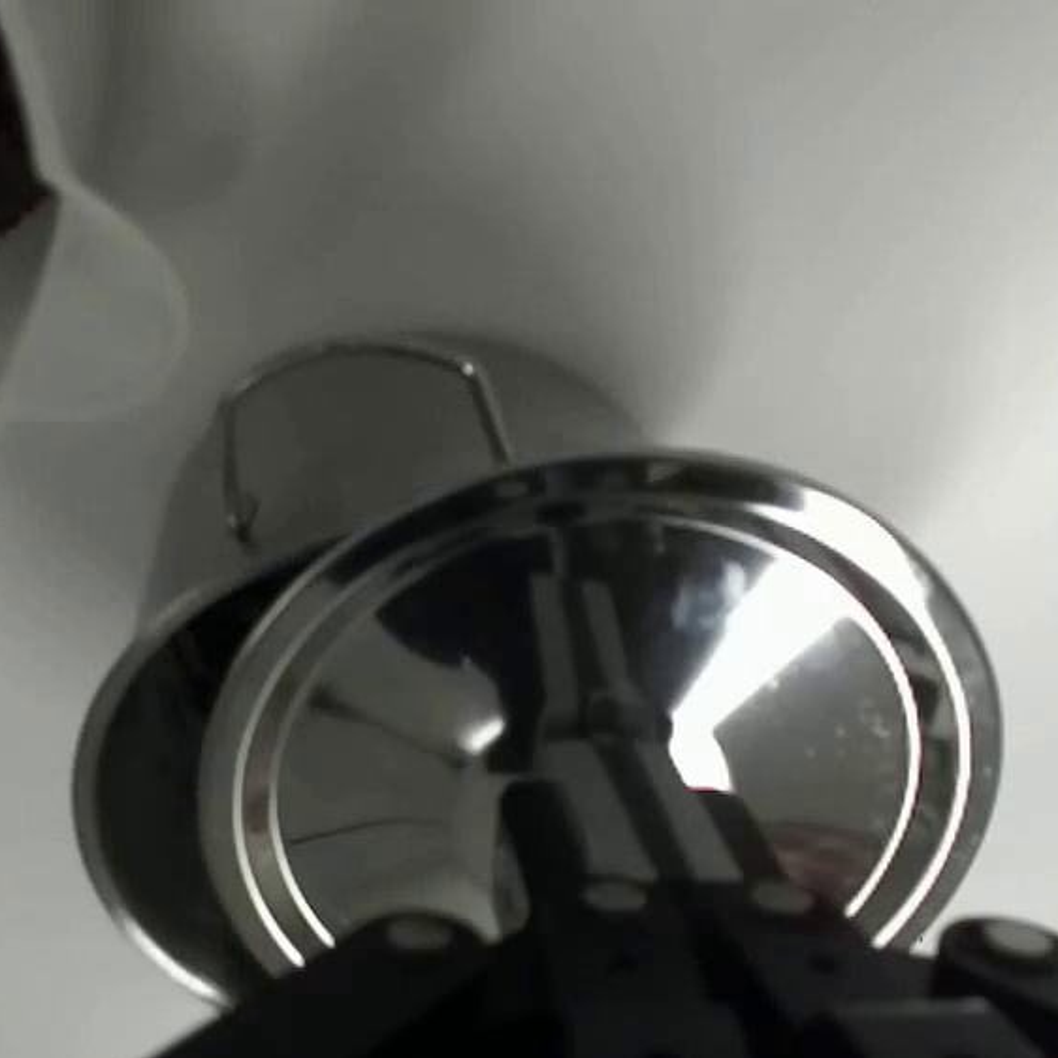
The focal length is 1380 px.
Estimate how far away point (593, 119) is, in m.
0.203
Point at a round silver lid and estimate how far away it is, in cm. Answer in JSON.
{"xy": [799, 646], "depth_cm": 18.1}
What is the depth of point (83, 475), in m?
0.239
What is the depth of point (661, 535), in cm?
17.5
